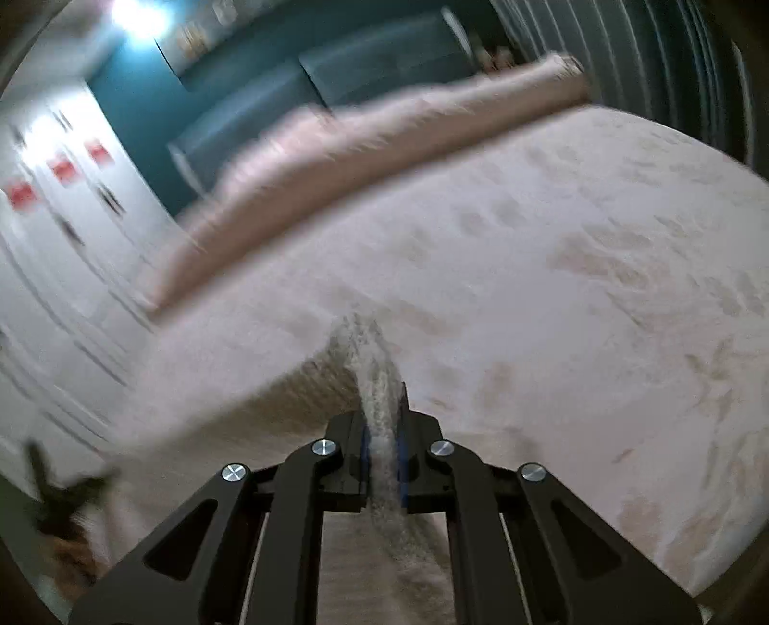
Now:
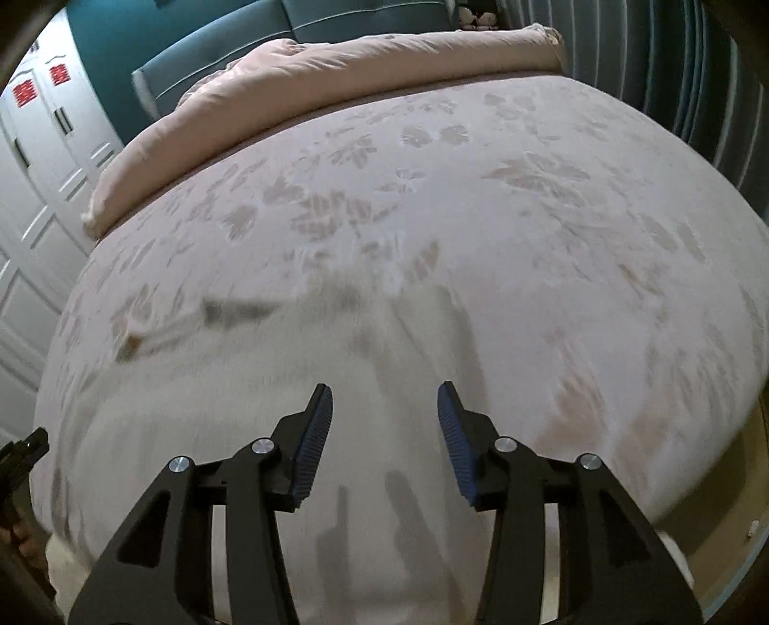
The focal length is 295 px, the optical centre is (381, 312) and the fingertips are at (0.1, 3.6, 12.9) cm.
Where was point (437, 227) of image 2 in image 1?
[509, 341]
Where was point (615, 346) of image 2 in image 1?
[678, 453]
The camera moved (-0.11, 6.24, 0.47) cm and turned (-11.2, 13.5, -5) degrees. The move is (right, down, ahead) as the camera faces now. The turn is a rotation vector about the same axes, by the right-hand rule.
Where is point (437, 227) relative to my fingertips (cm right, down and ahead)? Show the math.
In image 1: (509, 341)
Lens distortion: too large to triangulate
Estimated depth ≈ 25.7 cm
Right of the camera ≈ 5.0 cm
Down from the camera ≈ -7.7 cm
From the fingertips = (right, down, depth) − fingertips = (5.0, -7.7, 25.7) − (0.1, 3.6, 12.9) = (4.9, -11.3, 12.8) cm
Would the fingertips close on that exact spot? no
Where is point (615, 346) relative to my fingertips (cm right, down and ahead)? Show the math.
In image 1: (678, 453)
Lens distortion: too large to triangulate
Estimated depth ≈ 16.0 cm
Right of the camera ≈ 16.7 cm
Down from the camera ≈ 2.5 cm
From the fingertips = (right, down, depth) − fingertips = (16.7, 2.5, 16.0) − (0.1, 3.6, 12.9) = (16.6, -1.1, 3.1) cm
Would the fingertips close on that exact spot? no
